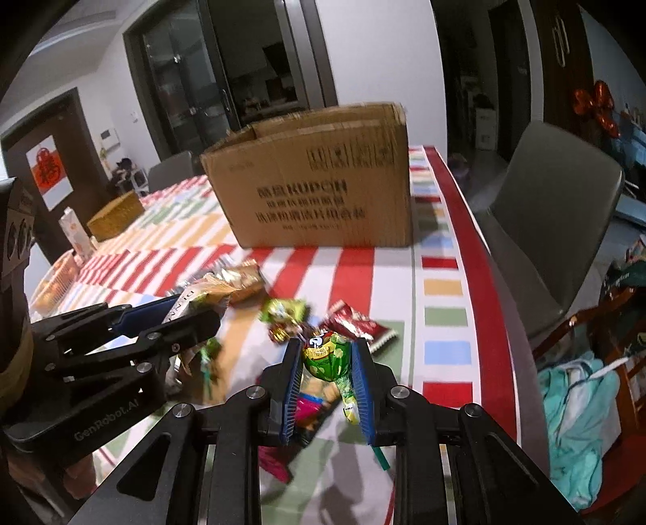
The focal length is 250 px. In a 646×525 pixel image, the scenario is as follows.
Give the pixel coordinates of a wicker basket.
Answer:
[114, 216]

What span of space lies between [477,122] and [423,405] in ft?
11.74

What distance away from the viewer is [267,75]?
2.74 m

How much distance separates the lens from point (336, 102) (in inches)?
44.28

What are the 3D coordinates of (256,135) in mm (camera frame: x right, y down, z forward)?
(-114, -231, 344)

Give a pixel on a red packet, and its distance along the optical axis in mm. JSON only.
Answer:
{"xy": [354, 326], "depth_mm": 200}

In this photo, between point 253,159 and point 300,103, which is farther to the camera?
point 300,103

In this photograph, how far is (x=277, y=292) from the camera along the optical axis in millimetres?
270

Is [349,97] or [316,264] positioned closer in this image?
[316,264]

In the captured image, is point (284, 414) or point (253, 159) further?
point (253, 159)

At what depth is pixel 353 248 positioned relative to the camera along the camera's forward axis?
29.9 centimetres

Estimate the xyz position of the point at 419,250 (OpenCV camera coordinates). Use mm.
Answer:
(108, -32, 275)

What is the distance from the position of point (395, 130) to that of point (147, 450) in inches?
9.78

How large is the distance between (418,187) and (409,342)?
0.30 metres

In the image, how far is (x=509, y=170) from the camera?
53.5 cm

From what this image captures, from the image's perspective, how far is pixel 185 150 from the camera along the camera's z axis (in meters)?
1.64

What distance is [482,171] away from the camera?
6.679 ft

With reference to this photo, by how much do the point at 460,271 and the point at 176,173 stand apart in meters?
1.08

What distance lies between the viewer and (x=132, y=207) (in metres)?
0.64

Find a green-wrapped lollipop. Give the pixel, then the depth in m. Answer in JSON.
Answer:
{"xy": [326, 356], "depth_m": 0.108}
